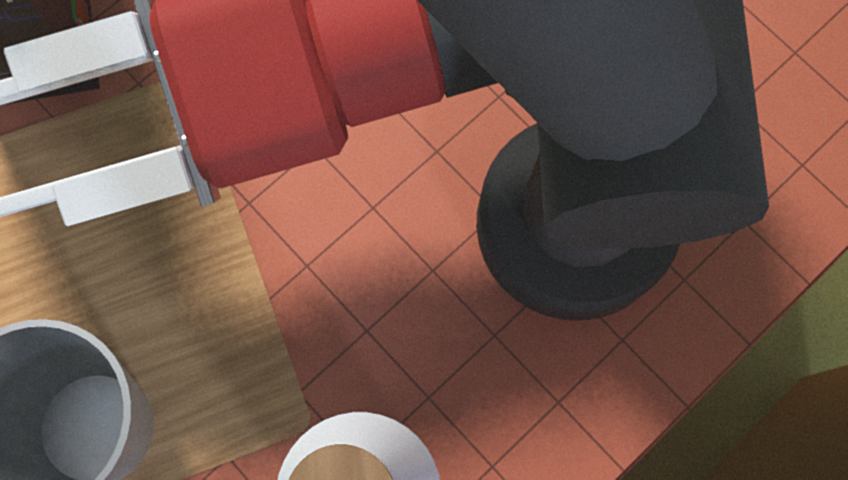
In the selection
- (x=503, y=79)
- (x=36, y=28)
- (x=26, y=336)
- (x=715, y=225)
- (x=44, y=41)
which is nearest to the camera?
(x=503, y=79)

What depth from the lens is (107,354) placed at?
1.353ft

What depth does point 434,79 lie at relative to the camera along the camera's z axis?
38.0 centimetres

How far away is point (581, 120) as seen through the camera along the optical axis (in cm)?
28.1

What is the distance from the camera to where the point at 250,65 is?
0.372 m

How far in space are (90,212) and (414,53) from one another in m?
0.146

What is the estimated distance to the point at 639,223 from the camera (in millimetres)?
348

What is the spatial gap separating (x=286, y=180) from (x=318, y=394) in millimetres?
116

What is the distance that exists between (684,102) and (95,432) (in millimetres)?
337

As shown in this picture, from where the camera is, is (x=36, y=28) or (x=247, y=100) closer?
(x=247, y=100)

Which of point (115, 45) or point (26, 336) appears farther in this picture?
point (26, 336)

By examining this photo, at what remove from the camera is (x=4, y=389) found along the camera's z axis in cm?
44.6

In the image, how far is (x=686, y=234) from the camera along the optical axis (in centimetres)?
36.6

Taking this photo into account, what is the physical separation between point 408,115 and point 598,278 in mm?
141

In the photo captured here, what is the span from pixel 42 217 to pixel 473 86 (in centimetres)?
25.9

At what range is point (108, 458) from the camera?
1.576 ft

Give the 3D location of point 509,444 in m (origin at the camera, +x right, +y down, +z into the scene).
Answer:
(0.043, 0.103, 0.489)

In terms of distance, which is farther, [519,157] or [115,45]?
[519,157]

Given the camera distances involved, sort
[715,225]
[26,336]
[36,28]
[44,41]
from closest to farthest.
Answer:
[715,225] → [44,41] → [26,336] → [36,28]

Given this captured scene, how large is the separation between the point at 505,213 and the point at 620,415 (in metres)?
0.119

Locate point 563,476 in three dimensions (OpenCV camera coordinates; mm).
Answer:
(70, 119, 486)

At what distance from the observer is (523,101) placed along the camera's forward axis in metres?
0.284

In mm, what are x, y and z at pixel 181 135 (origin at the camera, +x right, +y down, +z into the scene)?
(-99, -43, 394)
